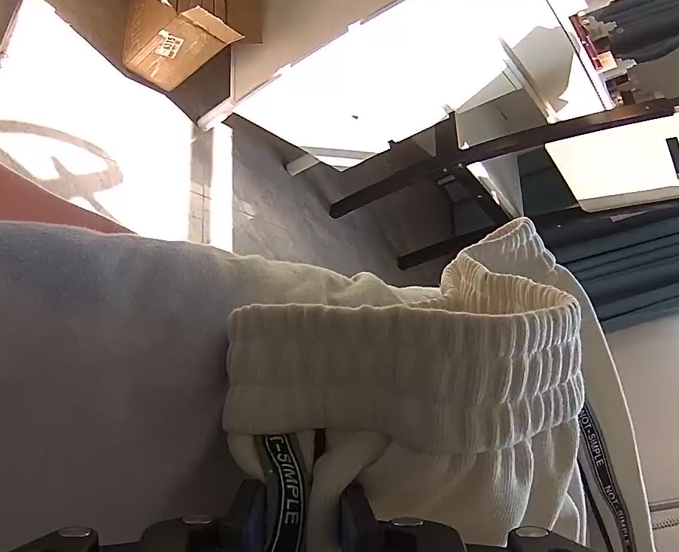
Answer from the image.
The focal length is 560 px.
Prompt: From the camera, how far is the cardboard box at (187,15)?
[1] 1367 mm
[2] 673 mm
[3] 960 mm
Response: 3

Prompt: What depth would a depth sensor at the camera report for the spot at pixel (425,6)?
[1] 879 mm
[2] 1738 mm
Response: 1

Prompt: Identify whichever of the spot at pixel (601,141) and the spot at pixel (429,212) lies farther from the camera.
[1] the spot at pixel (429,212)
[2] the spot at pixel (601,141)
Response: 1

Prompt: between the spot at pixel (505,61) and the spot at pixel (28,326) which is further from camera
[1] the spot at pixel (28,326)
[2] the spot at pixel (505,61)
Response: 2

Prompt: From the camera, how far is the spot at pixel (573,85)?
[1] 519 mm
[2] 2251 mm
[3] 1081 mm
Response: 3

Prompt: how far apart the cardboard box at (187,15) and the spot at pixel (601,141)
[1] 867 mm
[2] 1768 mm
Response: 1

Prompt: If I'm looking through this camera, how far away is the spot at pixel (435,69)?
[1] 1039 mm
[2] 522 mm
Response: 1

